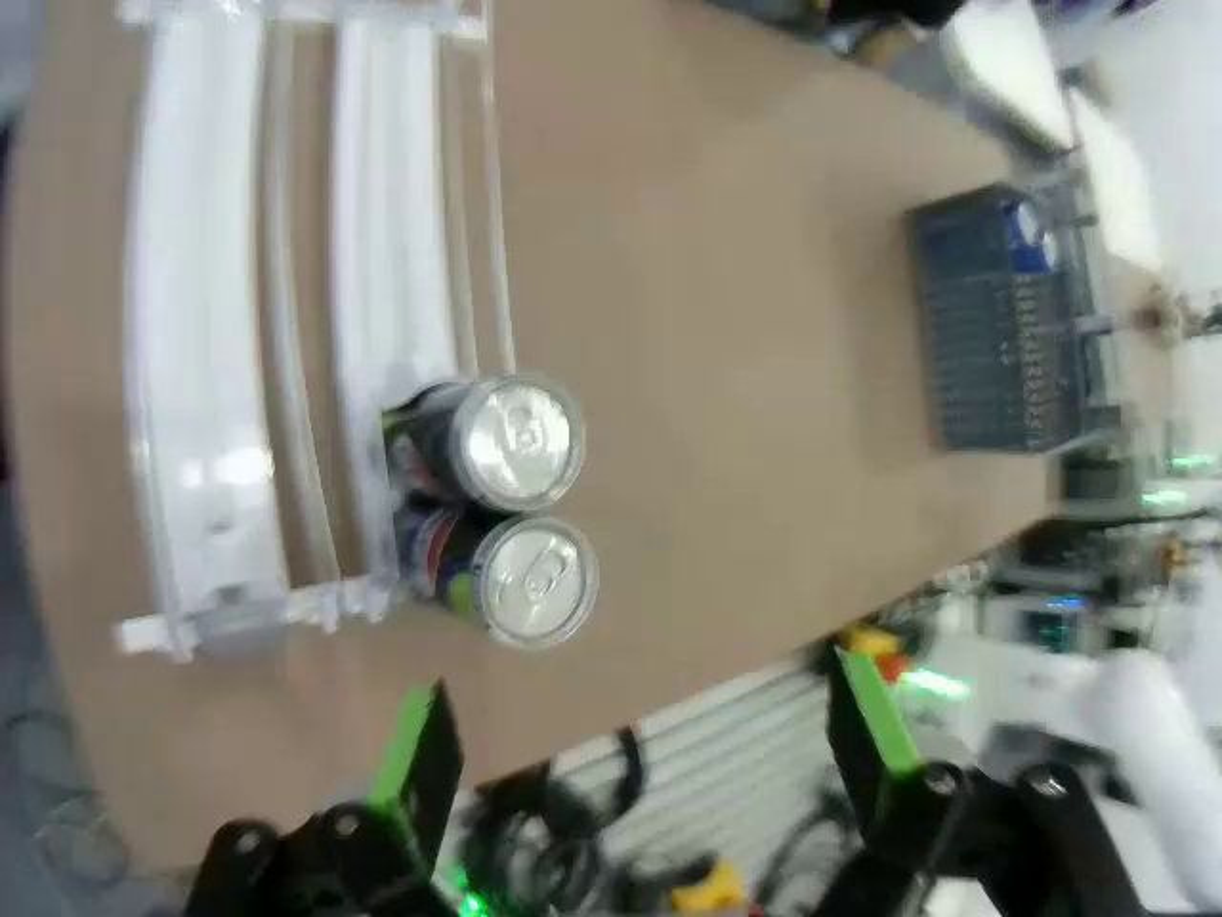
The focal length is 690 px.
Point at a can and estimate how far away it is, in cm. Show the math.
Pixel: (499, 444)
Edge pixels: (484, 381), (484, 505)
Size in the image = 505 - 381 = 124 px
True size ~ 4.8 cm
Depth = focal length * true size / size in the image = 690 * 4.8 / 124 = 26.7 cm
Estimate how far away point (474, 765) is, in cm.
41.6
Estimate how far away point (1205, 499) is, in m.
2.11
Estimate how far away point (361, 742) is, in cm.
37.3
